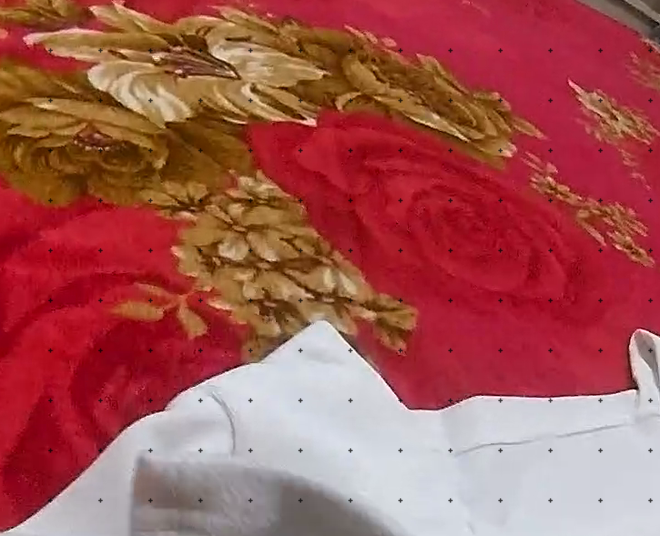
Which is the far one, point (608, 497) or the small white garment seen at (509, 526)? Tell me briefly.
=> That would be point (608, 497).
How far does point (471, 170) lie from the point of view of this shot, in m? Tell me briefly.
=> Close to 0.487 m.
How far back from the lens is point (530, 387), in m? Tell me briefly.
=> The depth is 0.331 m.
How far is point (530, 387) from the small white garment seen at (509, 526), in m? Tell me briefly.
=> I get 0.106 m.
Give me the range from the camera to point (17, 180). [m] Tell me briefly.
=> Estimated at 0.293 m.
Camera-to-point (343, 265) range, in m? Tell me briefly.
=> I'd say 0.339 m.
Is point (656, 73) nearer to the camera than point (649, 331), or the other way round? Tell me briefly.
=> That would be point (649, 331).
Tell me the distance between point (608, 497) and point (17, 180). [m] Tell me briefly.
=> Roughly 0.309 m.
